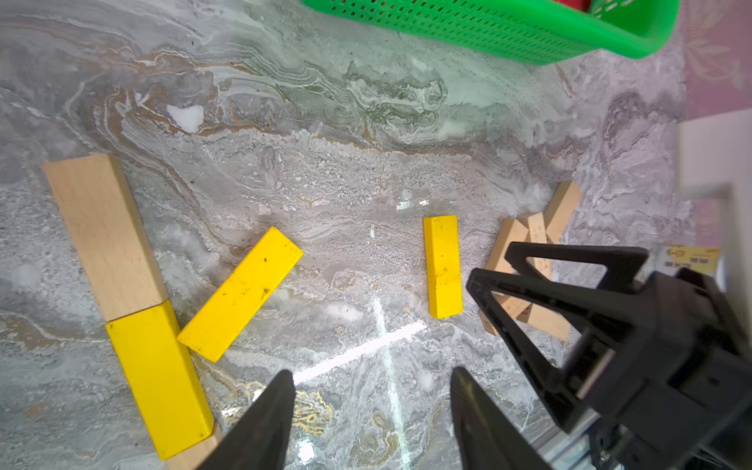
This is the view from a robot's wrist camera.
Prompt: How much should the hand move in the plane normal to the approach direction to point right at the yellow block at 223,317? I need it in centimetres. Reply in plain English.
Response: The sideways and vertical offset from the gripper's axis to the yellow block at 223,317 is 10.1 cm to the left and 4.1 cm down.

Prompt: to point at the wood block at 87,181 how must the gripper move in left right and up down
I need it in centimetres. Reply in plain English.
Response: The sideways and vertical offset from the gripper's axis to the wood block at 87,181 is 16.4 cm to the left and 4.3 cm up.

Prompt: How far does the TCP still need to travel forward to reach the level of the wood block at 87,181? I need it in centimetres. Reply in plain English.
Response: Along the tool axis, the wood block at 87,181 sits beyond the tool tip by 8.4 cm.

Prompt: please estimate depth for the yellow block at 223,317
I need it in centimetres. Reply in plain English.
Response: The depth of the yellow block at 223,317 is 17.8 cm.

